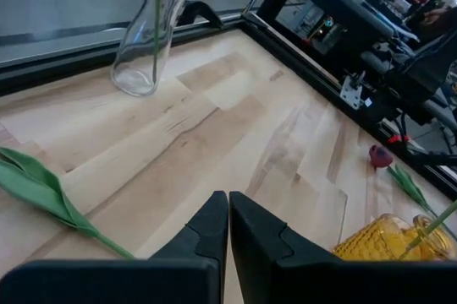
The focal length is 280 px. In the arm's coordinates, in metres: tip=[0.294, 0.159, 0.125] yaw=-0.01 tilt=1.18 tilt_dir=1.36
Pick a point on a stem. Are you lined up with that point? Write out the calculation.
Stem: at (101, 236)
Spot straight below the gripper: (138, 297)
Error right in the picture ≈ -0.036 m
Error up in the picture ≈ 0.036 m
Picture right, in the arm's axes = (cos(yaw), sin(yaw)) = (cos(-0.01), sin(-0.01)) = (1.000, -0.010)
Picture up, in the arm's axes = (-sin(yaw), cos(yaw)) = (0.010, 1.000)
Move = error right * picture right + error up * picture up = -0.036 * (1.000, -0.010) + 0.036 * (0.010, 1.000) = (-0.036, 0.036) m
New position = tip + move = (0.294, 0.159) + (-0.036, 0.036) = (0.258, 0.195) m
Distance to move = sqrt((-0.036)^2 + 0.036^2) = 0.051 m
Lined up (within 0.02 m)? 0.051 >= 0.02, so no
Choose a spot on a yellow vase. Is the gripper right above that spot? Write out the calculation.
Yellow vase: at (379, 243)
Spot straight below the gripper: (138, 297)
Error right in the picture ≈ 0.214 m
Error up in the picture ≈ 0.061 m
Picture right, in the arm's axes = (cos(yaw), sin(yaw)) = (cos(-0.01), sin(-0.01)) = (1.000, -0.010)
Picture up, in the arm's axes = (-sin(yaw), cos(yaw)) = (0.010, 1.000)
Move = error right * picture right + error up * picture up = 0.214 * (1.000, -0.010) + 0.061 * (0.010, 1.000) = (0.215, 0.059) m
New position = tip + move = (0.294, 0.159) + (0.215, 0.059) = (0.509, 0.218) m
Distance to move = sqrt(0.215^2 + 0.059^2) = 0.223 m
Lined up (within 0.02 m)? 0.223 >= 0.02, so no
